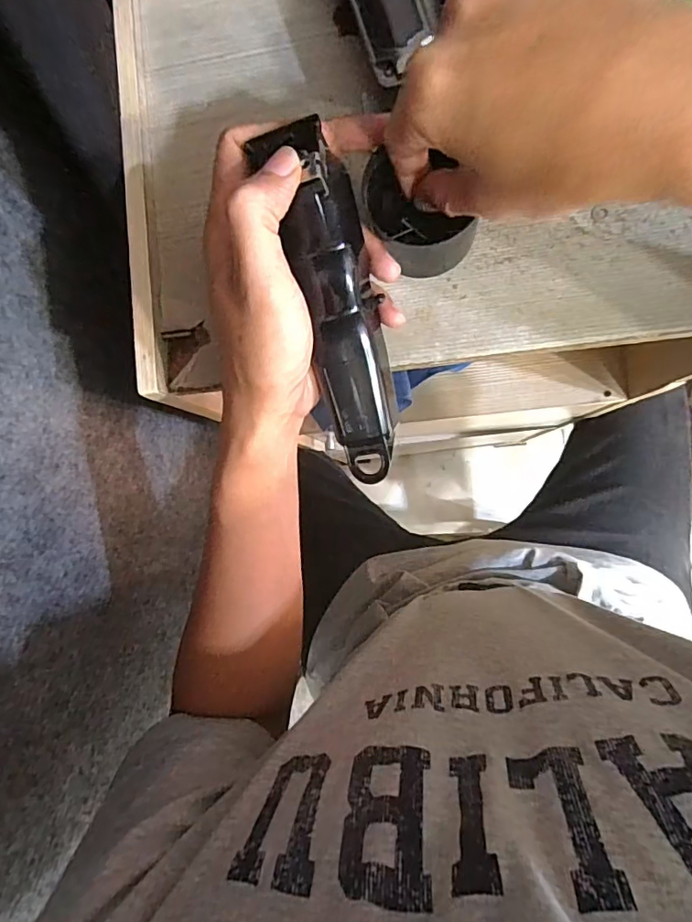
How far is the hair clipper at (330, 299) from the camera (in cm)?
26.3
